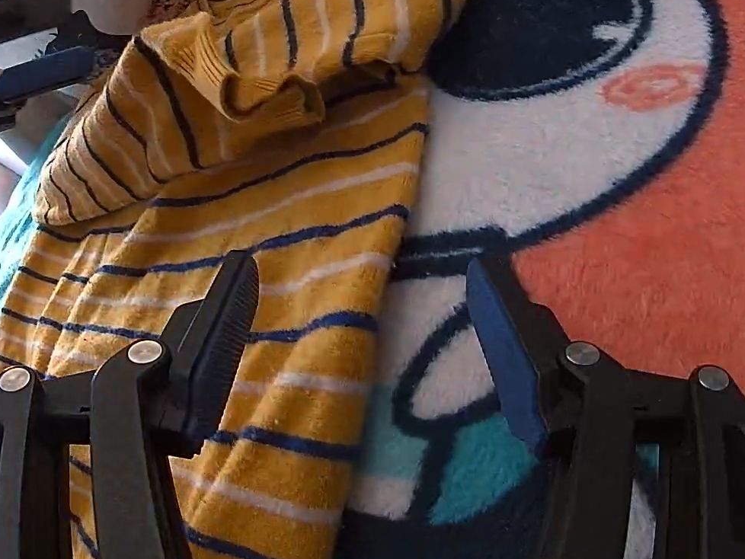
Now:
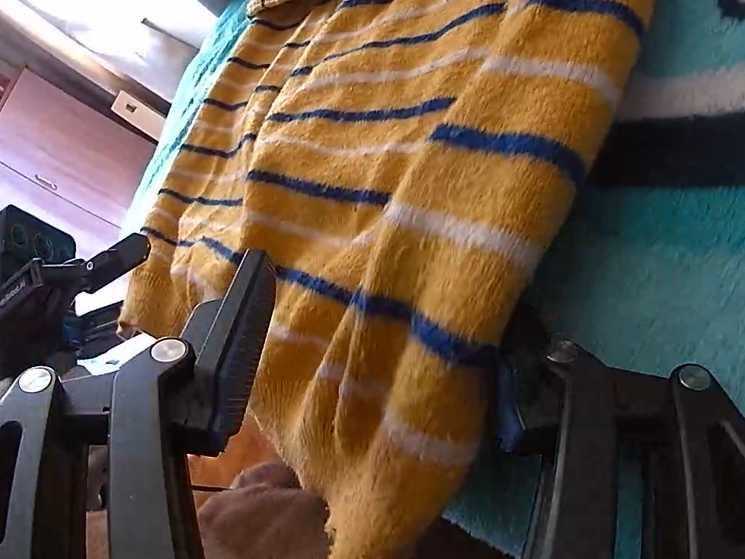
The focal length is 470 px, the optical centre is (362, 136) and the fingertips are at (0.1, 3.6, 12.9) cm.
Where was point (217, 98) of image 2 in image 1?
[12, 308]
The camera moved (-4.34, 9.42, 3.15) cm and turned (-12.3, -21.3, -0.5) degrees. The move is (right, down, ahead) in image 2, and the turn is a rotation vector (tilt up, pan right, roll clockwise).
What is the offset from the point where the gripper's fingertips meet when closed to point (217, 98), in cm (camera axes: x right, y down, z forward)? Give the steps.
Match in image 1: (12, 308)
Lens distortion: too large to triangulate
Estimated depth ≈ 36.1 cm
Right of the camera ≈ -11.5 cm
Down from the camera ≈ -3.0 cm
From the fingertips = (right, down, depth) - fingertips = (-11.5, -3.0, 36.1) - (0.1, 3.6, 12.9) = (-11.6, -6.6, 23.2) cm
Is that point where the fingertips would close? no
